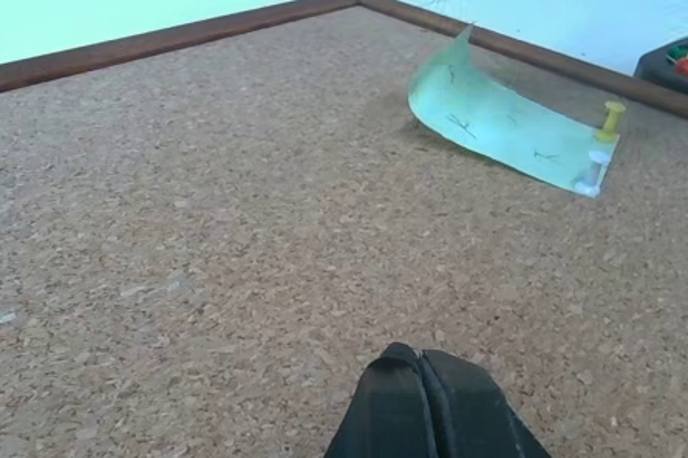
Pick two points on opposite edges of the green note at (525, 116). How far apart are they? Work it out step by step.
Actual span ≈ 7.0 cm
Edges: (425, 65), (609, 160)
Apparent span = √((609 - 425)² + (160 - 65)²) = 207 px
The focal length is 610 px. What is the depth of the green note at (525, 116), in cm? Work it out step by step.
Distance = focal length × actual span / apparent span = 610 × 7.0 / 207 = 20.6 cm
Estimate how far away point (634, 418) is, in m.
0.118
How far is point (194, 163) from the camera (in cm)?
17.6
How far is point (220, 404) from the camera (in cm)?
11.2
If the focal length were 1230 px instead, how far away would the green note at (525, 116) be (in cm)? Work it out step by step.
Distance = focal length × actual span / apparent span = 1230 × 7.0 / 207 = 41.6 cm
